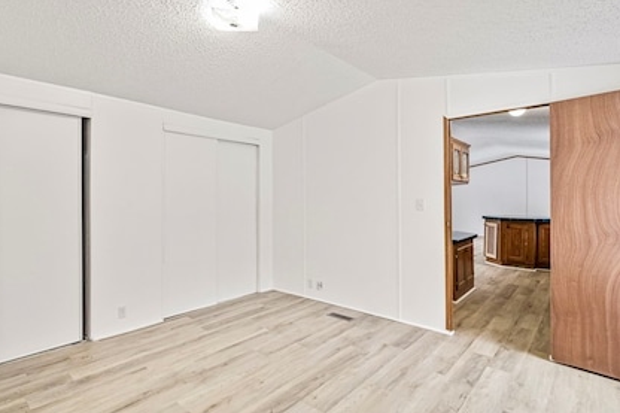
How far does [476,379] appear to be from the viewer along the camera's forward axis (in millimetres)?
2811

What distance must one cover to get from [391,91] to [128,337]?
145 inches

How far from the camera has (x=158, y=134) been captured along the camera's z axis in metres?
3.38

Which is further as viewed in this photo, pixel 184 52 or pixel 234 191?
pixel 234 191

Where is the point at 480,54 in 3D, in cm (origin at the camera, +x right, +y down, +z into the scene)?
(127, -120, 301)

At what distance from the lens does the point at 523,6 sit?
225 cm

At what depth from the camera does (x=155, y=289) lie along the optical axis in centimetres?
336

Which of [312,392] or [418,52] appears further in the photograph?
[418,52]

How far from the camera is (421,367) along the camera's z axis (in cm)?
292

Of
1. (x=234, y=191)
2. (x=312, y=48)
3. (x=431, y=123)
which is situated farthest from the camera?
(x=234, y=191)

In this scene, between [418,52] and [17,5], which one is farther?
[418,52]

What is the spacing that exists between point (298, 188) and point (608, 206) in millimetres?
2884

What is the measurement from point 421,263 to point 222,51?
2827 mm

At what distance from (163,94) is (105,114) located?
587 mm

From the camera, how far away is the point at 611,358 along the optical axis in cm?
299

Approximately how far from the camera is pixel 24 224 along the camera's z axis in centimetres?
245

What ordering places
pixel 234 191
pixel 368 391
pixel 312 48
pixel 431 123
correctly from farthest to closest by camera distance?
pixel 234 191
pixel 431 123
pixel 312 48
pixel 368 391

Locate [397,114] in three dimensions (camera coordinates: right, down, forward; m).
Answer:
(0.85, -0.99, 3.92)

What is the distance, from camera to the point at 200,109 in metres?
3.71

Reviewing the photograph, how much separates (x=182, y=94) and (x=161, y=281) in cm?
197

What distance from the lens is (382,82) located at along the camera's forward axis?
400cm

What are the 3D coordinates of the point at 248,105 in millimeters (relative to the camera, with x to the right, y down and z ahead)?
(-772, -1186, 3907)

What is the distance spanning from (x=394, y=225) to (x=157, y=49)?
2914mm
